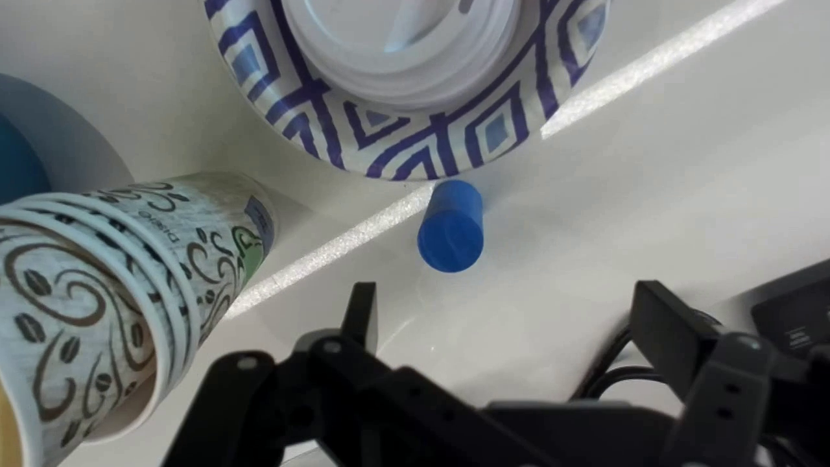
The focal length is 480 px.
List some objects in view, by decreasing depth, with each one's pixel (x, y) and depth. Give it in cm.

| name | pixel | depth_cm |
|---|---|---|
| blue round object | [23, 174] | 26.8 |
| blue round object | [450, 238] | 20.3 |
| white plastic cup lid | [408, 54] | 18.3 |
| patterned paper plate | [554, 43] | 18.1 |
| patterned paper cup | [76, 342] | 13.3 |

